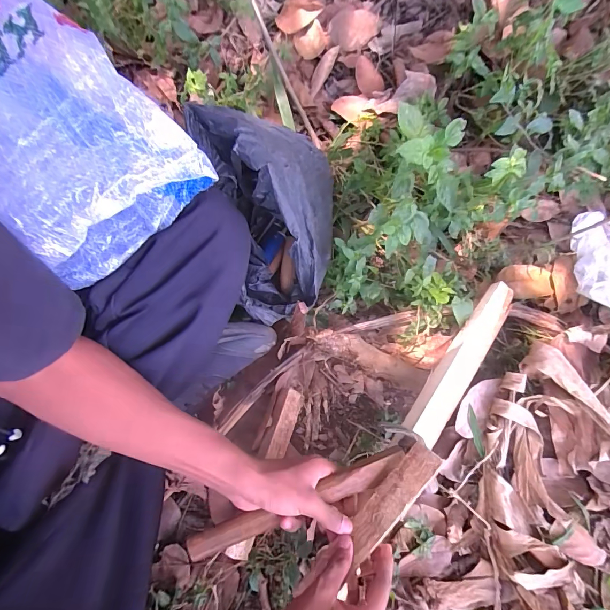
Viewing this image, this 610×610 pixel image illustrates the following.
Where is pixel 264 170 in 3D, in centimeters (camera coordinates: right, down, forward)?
(-4.5, -15.1, 41.2)

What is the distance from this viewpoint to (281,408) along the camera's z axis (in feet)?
1.577

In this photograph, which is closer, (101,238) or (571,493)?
(101,238)

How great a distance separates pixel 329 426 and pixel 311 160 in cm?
38.8

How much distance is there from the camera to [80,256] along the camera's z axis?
1.122 feet

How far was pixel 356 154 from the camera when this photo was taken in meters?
0.583

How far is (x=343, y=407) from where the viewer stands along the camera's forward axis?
0.516 metres

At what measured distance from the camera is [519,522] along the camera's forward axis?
41.7 centimetres

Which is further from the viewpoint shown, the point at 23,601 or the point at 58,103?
the point at 23,601

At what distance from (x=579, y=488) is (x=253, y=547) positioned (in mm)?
435

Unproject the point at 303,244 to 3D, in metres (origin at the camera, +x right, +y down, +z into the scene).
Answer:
(0.000, -0.076, 0.463)

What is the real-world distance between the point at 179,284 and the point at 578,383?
1.642 feet

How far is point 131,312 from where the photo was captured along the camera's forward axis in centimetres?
36.1

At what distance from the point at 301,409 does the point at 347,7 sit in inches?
28.63

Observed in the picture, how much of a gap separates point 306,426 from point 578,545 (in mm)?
366

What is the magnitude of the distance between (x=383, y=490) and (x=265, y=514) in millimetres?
129

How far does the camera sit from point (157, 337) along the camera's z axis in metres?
0.372

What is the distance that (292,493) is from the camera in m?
0.346

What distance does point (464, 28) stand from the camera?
63.5 cm

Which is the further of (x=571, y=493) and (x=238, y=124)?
(x=571, y=493)

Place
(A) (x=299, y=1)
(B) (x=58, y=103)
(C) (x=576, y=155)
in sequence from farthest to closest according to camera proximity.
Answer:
(A) (x=299, y=1)
(C) (x=576, y=155)
(B) (x=58, y=103)

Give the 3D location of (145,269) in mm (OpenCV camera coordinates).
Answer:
(-154, -33, 347)

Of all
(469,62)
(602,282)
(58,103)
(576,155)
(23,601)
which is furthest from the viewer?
(469,62)
